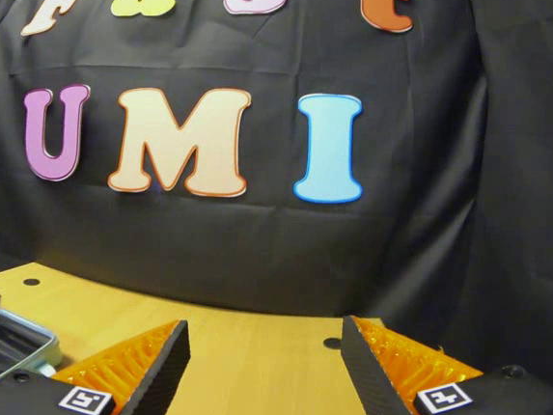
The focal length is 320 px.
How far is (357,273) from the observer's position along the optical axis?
2.564 ft

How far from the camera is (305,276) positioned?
0.776 meters

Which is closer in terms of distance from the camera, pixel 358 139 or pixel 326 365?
pixel 326 365

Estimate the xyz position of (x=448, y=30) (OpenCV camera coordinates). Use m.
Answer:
(0.580, -0.647, 0.740)

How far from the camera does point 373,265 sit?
78.3 centimetres

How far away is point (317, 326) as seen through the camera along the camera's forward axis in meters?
0.723

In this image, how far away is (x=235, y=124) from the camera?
0.737m

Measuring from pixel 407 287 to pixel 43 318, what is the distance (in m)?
0.952

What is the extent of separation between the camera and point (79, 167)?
72.1cm

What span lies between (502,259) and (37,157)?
54.08 inches

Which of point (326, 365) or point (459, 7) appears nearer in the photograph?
point (326, 365)

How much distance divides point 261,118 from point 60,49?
2.415 ft

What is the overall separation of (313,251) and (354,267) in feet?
0.411

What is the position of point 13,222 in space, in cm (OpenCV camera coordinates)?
(-86.8, 7.7, 74.7)

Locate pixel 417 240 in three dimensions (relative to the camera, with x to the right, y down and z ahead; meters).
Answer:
(0.389, 0.109, 0.786)

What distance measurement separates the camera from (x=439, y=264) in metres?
0.790

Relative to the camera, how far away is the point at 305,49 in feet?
2.411

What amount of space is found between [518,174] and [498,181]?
77 millimetres

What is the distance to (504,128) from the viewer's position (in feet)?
2.288

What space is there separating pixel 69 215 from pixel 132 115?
1.219 feet
